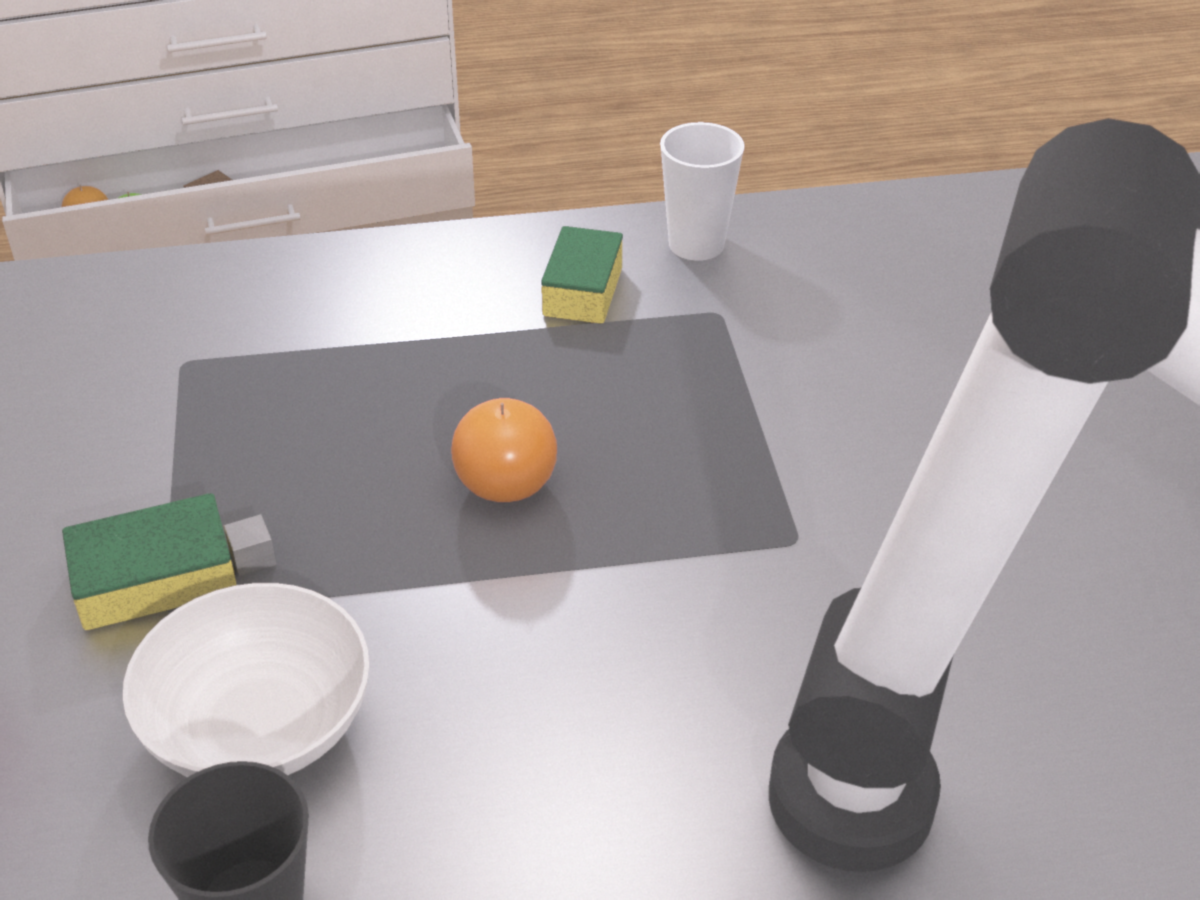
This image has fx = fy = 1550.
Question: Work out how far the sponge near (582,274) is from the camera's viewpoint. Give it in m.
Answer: 1.35 m or so.

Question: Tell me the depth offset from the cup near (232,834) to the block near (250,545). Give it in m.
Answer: That's about 0.18 m.

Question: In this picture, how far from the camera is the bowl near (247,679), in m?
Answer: Close to 1.06 m.

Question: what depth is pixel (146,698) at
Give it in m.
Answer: It's roughly 1.02 m from the lens.

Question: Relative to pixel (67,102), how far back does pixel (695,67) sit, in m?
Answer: 0.77 m farther.

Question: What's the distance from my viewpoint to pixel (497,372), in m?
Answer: That's 1.31 m.

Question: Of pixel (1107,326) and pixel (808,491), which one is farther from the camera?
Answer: The more distant is pixel (808,491).

